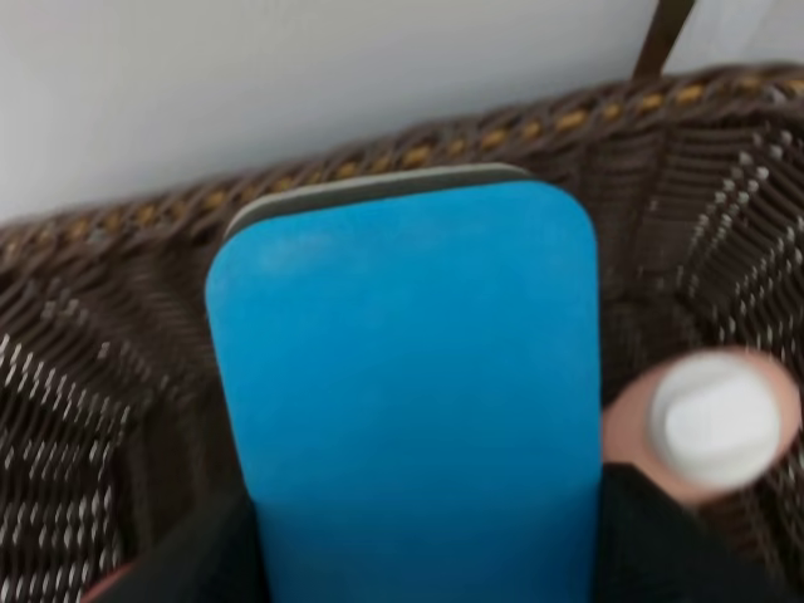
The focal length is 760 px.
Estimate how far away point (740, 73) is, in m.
0.220
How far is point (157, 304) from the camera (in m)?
0.261
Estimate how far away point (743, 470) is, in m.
0.164
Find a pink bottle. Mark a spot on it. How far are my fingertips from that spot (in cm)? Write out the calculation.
Where the fingertips would meet: at (429, 491), depth ≈ 12.4 cm
Pink bottle: at (710, 417), depth ≈ 16.4 cm
Forward = object depth - fingertip depth = 16.4 - 12.4 = 4.0 cm
Right of the fingertips ≈ 6.1 cm
Down from the fingertips ≈ -0.6 cm
Straight-line distance = sqrt(forward^2 + right^2 + down^2) = sqrt(4.0^2 + 6.1^2 + (-0.6)^2) = 7.3 cm
